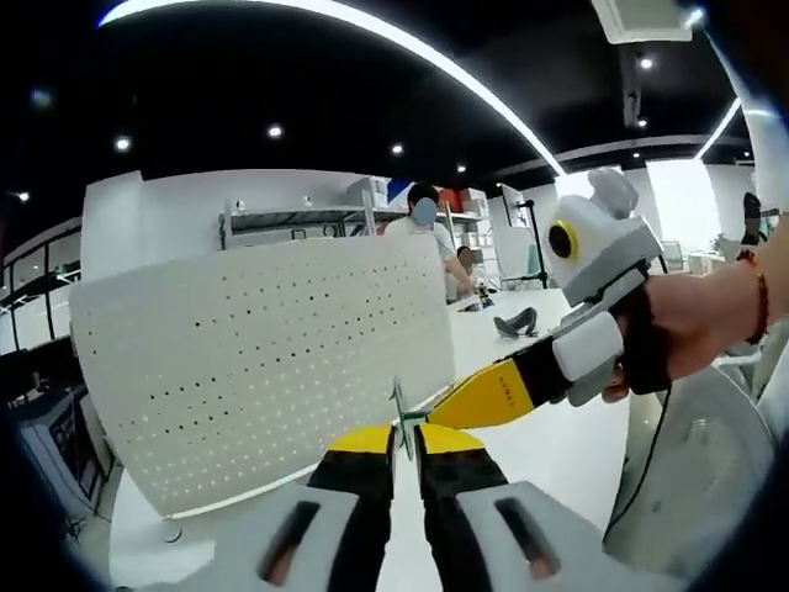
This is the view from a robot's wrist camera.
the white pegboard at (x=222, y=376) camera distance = 0.285 meters
